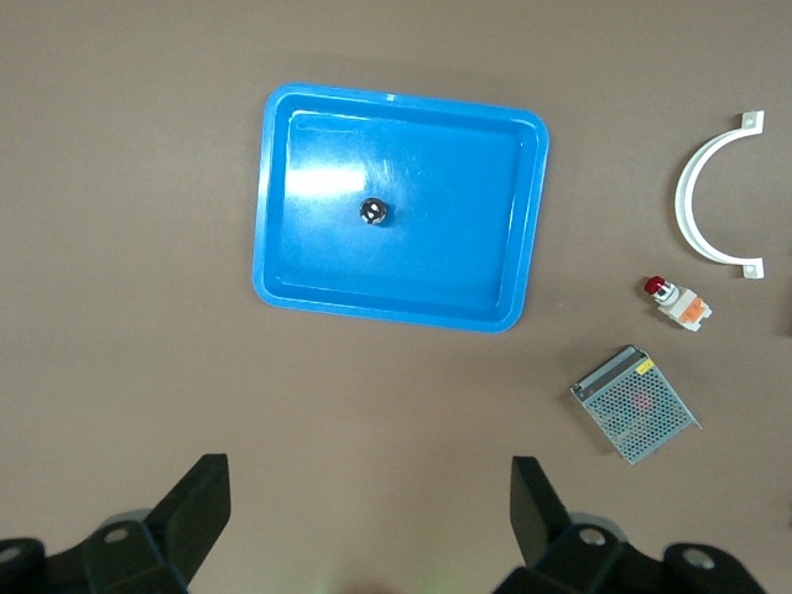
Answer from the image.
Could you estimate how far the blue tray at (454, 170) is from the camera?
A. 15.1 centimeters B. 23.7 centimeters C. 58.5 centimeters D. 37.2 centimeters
C
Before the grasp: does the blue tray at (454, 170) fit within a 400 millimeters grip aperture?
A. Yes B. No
A
